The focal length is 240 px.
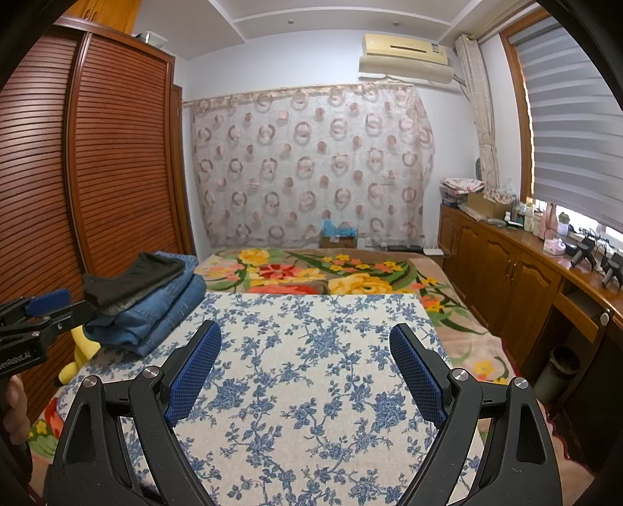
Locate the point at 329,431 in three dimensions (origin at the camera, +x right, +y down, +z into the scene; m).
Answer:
(0.030, 0.218, 0.243)

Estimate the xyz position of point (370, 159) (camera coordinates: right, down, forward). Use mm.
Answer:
(578, -864, 1930)

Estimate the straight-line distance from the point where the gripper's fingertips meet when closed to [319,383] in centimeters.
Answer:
24.3

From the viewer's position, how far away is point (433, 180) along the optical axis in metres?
1.922

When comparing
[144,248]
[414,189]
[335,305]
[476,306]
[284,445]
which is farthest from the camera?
[414,189]

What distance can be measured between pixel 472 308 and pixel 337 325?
5.230ft

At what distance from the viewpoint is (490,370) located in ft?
1.701

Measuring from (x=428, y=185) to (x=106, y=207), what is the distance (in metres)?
2.370

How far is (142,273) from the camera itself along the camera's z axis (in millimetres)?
437

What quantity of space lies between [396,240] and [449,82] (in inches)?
66.03

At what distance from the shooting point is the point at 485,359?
56.8cm

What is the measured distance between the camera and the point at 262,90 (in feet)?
5.855

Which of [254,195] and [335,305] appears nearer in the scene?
[335,305]

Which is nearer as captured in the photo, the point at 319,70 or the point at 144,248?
the point at 144,248

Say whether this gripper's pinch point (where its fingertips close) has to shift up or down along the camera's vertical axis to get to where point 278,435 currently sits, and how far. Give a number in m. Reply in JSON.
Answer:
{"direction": "down", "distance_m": 0.186}

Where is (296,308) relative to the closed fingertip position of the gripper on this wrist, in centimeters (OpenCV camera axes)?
(-1.9, 7.3, 37.9)

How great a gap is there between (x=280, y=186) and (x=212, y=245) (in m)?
0.959

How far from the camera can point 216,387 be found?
0.309m

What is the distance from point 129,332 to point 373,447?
1.414 feet

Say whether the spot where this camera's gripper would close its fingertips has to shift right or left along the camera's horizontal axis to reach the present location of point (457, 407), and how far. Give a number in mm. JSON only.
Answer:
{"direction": "right", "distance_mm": 47}

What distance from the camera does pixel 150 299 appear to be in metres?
0.387

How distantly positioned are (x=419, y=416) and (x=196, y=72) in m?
2.910

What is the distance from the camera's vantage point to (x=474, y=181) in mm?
1641

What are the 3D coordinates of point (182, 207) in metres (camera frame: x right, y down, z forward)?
(-0.814, -0.332, 1.421)

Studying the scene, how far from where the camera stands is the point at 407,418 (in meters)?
0.244

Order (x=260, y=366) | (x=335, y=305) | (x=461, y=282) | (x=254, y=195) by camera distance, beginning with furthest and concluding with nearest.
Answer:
(x=254, y=195), (x=461, y=282), (x=335, y=305), (x=260, y=366)

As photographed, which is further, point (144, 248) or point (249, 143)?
point (249, 143)
